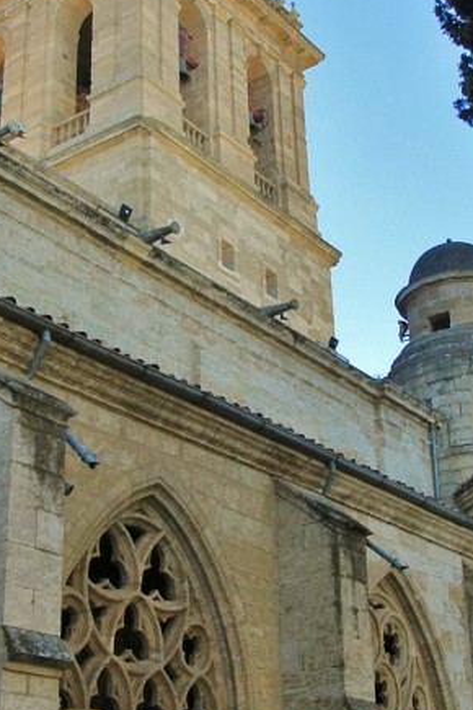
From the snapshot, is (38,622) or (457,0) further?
(457,0)

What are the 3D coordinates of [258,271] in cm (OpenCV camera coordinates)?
(38, -145, 2235)

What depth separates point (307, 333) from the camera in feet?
75.8

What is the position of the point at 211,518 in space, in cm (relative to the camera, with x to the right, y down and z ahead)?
(-20, 131, 1050)

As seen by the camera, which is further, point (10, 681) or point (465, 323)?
point (465, 323)

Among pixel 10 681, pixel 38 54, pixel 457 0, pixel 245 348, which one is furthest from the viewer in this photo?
pixel 38 54

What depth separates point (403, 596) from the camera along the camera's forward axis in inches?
511

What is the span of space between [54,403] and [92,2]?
1660 centimetres

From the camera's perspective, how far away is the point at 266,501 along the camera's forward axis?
1127cm

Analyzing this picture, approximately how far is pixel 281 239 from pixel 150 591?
13.8 m

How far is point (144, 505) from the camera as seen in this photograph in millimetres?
10080

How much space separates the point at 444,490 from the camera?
2604cm

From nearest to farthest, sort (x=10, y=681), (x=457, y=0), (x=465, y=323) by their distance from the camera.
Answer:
(x=10, y=681)
(x=457, y=0)
(x=465, y=323)

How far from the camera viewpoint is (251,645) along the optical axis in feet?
34.8

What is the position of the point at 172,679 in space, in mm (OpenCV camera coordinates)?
(-492, 2469, 9991)

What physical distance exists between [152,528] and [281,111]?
16.6 m

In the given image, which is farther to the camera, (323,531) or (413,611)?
(413,611)

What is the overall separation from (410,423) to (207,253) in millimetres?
4242

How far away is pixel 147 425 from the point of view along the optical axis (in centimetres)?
1016

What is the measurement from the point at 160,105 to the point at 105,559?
1278 cm

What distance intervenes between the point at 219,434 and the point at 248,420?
284 mm

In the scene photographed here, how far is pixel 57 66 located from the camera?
2309 cm

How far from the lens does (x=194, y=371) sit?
1623 centimetres
